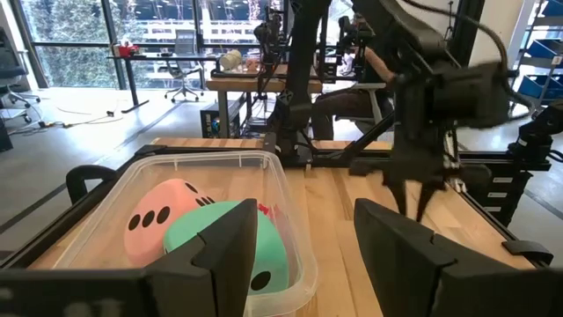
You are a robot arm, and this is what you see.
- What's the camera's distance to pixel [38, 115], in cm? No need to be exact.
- 378 centimetres
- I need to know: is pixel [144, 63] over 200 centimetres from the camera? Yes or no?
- yes
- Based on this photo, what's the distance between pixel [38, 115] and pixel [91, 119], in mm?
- 662 millimetres
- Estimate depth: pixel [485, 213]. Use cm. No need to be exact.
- 53 centimetres
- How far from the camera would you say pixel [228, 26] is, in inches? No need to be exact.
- 165 inches
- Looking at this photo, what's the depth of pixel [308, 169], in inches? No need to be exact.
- 27 inches
